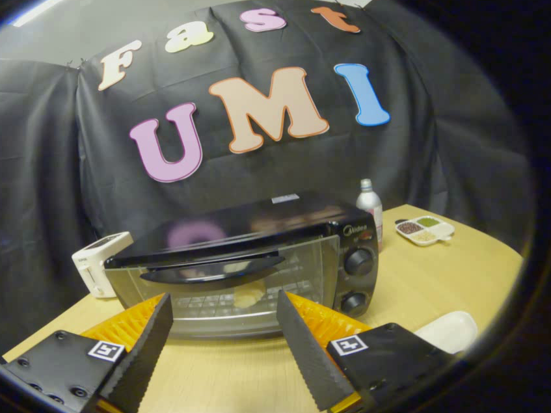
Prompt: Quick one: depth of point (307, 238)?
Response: ~8.6 inches

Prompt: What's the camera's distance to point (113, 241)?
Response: ~17.9 inches

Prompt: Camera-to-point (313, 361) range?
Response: ~2.7 inches

